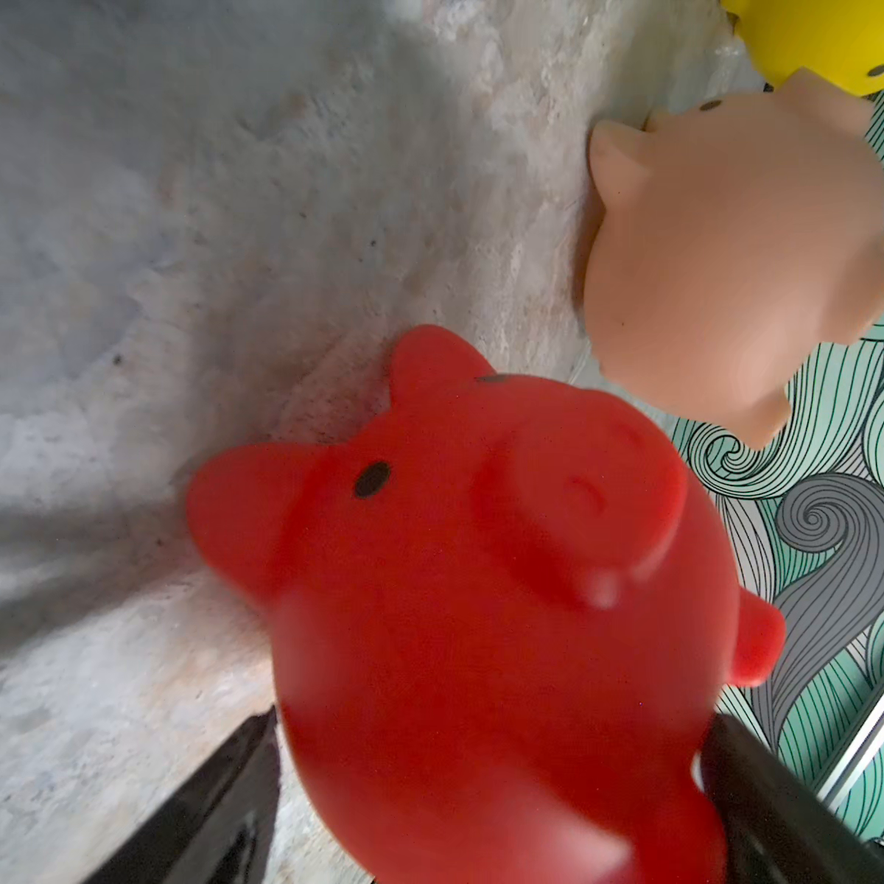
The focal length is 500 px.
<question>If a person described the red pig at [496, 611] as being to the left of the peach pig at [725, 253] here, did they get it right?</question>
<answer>yes</answer>
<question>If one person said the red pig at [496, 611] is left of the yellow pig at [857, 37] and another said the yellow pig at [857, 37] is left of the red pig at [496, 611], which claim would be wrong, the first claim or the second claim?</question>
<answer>the second claim</answer>
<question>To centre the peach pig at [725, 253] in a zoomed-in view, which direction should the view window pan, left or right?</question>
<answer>right</answer>
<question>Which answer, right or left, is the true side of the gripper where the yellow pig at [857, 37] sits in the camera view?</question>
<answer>right</answer>
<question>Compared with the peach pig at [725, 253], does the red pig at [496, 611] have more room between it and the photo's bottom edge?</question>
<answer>no</answer>
